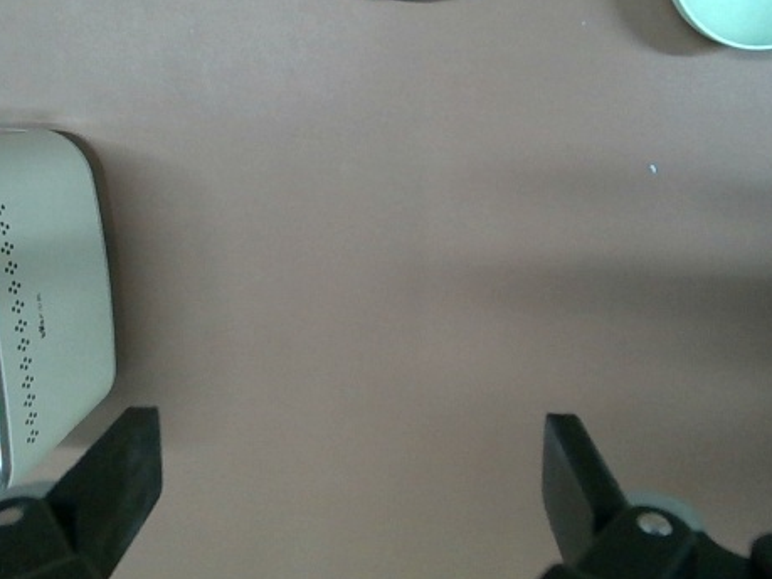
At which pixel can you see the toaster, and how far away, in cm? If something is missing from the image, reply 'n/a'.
(27, 298), 43.6 cm
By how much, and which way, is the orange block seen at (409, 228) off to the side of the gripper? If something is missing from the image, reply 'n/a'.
n/a
